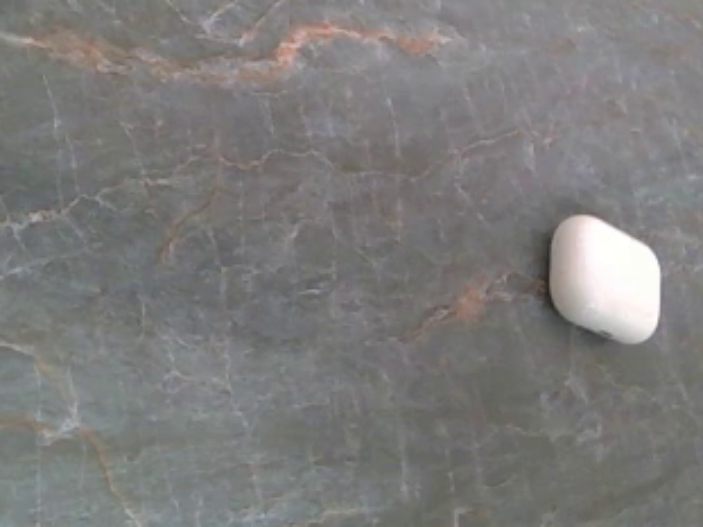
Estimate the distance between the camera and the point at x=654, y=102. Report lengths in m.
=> The photo places the point at x=654, y=102 at a depth of 0.450 m.
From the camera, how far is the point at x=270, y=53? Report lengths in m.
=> The camera depth at the point at x=270, y=53 is 0.289 m.
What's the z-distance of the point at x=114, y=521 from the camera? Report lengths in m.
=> Relative to the camera, the point at x=114, y=521 sits at a depth of 0.230 m.
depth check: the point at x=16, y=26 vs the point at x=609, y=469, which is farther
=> Of the point at x=16, y=26 and the point at x=609, y=469, the more distant from the viewpoint is the point at x=609, y=469.
